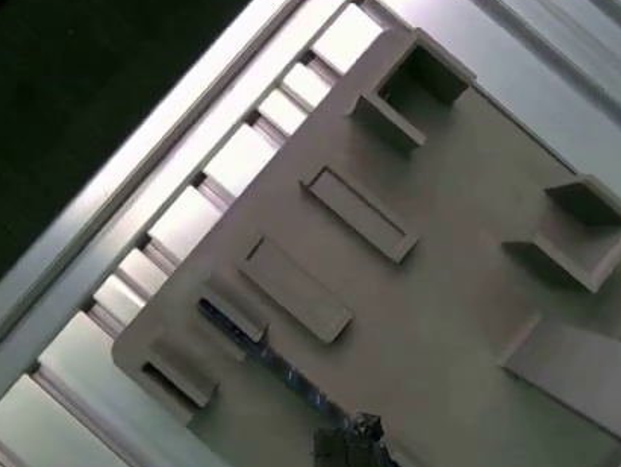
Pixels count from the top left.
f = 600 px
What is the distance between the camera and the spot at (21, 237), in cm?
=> 107.4 centimetres
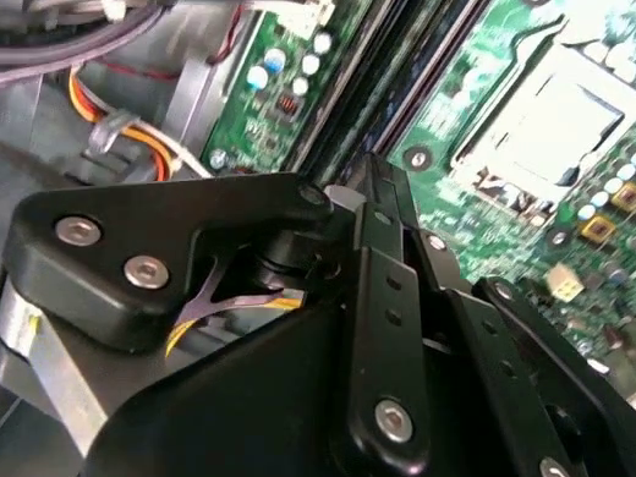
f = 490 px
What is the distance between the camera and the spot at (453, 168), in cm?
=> 20.1 centimetres
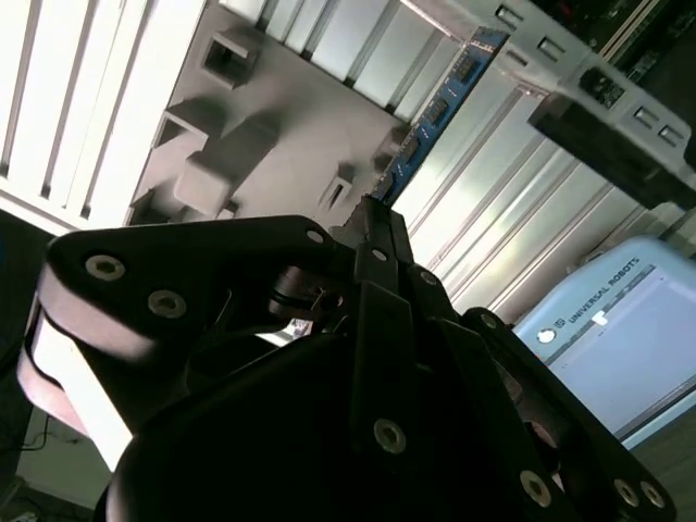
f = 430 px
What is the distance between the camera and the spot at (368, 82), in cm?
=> 34.3 centimetres
